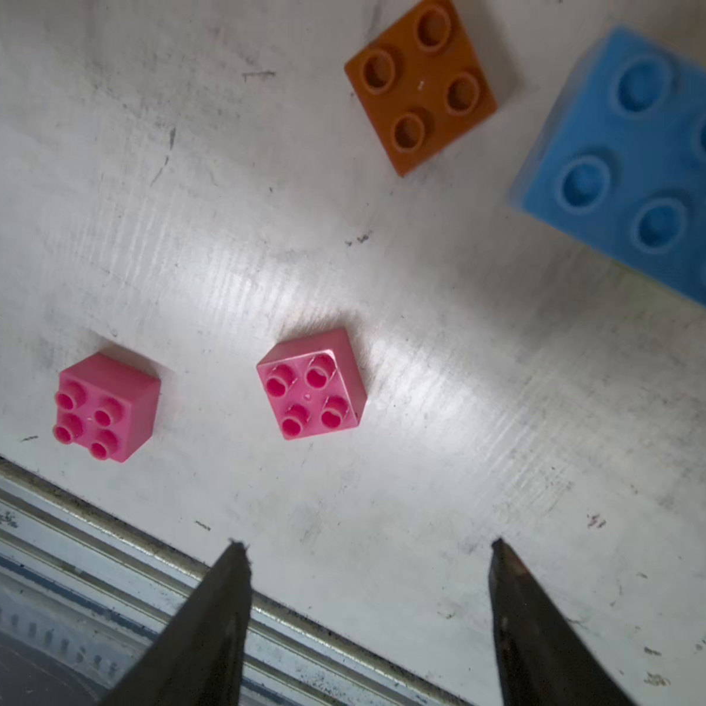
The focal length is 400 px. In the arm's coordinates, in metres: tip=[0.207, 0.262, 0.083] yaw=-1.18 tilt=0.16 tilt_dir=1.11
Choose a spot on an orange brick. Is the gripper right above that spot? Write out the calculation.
Orange brick: at (417, 77)
Where the gripper would land: (392, 408)
Error right in the image ≈ 0.006 m
Error up in the image ≈ 0.108 m
Image right, in the arm's axes = (cos(yaw), sin(yaw)) = (cos(-1.18), sin(-1.18)) = (0.381, -0.925)
Image up, in the arm's axes = (-sin(yaw), cos(yaw)) = (0.925, 0.381)
Move = error right × image right + error up × image up = 0.006 × (0.381, -0.925) + 0.108 × (0.925, 0.381) = (0.102, 0.036) m
New position = tip + move = (0.207, 0.262) + (0.102, 0.036) = (0.309, 0.298) m
Distance to move = √(0.102² + 0.036²) = 0.108 m
Lined up (within 0.02 m)? 0.108 ≥ 0.02, so no
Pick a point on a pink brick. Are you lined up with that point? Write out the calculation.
Pink brick: at (107, 395)
Where the gripper would land: (392, 408)
Error right in the image ≈ -0.116 m
Error up in the image ≈ 0.007 m
Image right, in the arm's axes = (cos(yaw), sin(yaw)) = (cos(-1.18), sin(-1.18)) = (0.381, -0.925)
Image up, in the arm's axes = (-sin(yaw), cos(yaw)) = (0.925, 0.381)
Move = error right × image right + error up × image up = -0.116 × (0.381, -0.925) + 0.007 × (0.925, 0.381) = (-0.038, 0.110) m
New position = tip + move = (0.207, 0.262) + (-0.038, 0.110) = (0.169, 0.372) m
Distance to move = √((-0.038)² + 0.110²) = 0.116 m
Lined up (within 0.02 m)? 0.116 ≥ 0.02, so no
